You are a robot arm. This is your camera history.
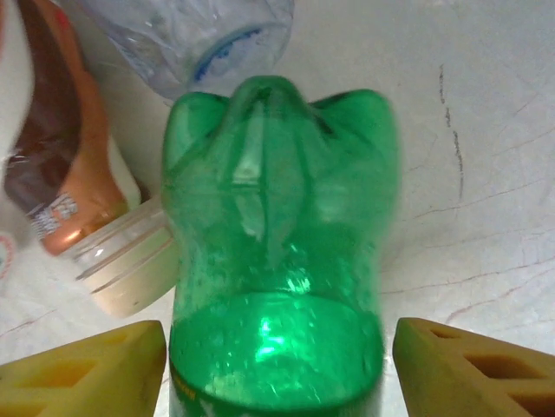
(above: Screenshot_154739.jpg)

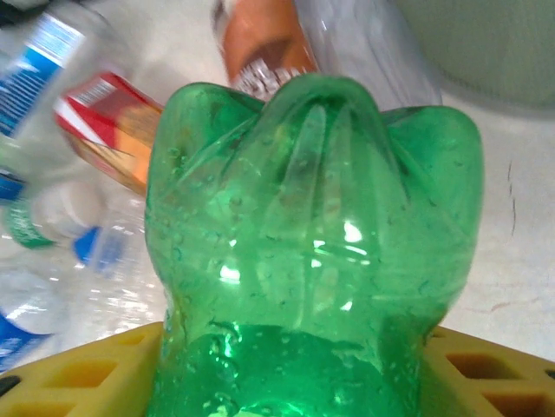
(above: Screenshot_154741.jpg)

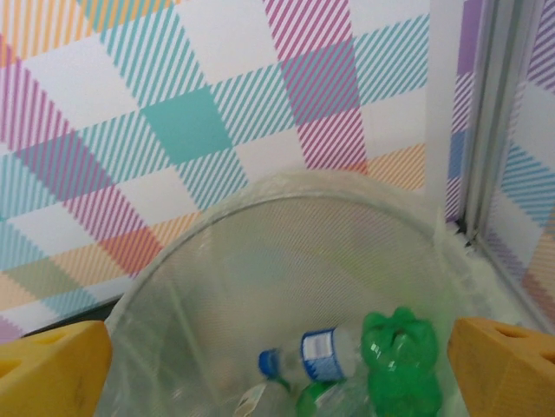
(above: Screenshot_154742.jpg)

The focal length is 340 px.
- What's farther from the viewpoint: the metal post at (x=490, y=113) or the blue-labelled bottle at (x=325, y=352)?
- the metal post
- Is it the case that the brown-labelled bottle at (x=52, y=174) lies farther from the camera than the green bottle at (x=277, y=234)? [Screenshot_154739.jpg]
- yes
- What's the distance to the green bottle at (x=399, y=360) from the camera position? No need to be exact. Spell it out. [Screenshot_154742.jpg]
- two hundred sixty-four millimetres
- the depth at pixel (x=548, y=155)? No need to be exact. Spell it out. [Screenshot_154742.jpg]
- four hundred one millimetres
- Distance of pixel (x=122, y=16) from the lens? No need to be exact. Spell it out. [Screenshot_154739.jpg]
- eighty-eight millimetres
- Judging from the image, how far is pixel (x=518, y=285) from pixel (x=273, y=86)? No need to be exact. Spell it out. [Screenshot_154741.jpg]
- one hundred eighty-three millimetres
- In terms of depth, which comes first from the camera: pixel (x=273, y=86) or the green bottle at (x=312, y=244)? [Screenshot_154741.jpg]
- the green bottle at (x=312, y=244)
